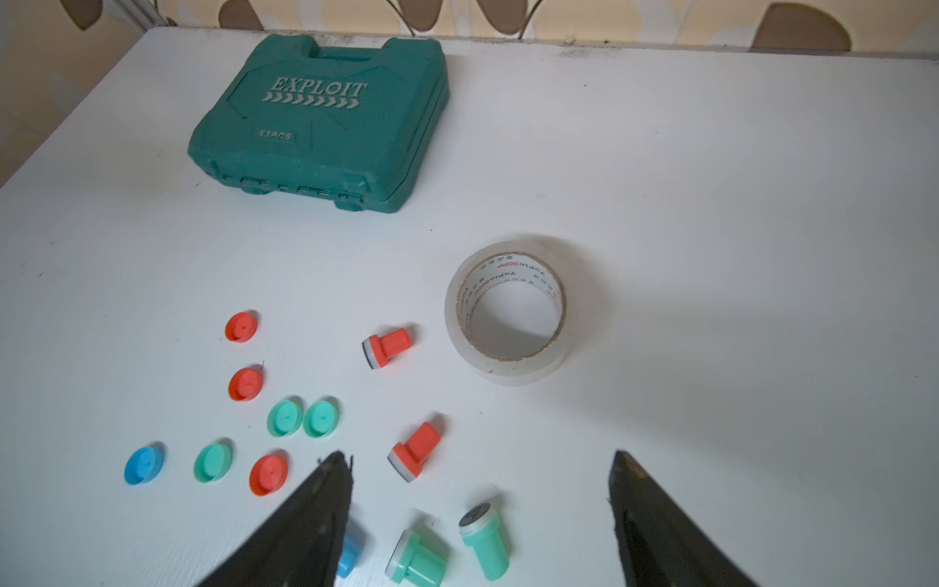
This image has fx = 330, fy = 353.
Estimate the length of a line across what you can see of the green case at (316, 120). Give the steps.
Physical span ~ 25.6 cm
Opposite edges: (206, 115), (434, 127)
Apparent span = sqrt((434 - 206)**2 + (127 - 115)**2) = 228 px
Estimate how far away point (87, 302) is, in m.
0.356
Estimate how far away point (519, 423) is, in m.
0.249
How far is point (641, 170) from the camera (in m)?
0.320
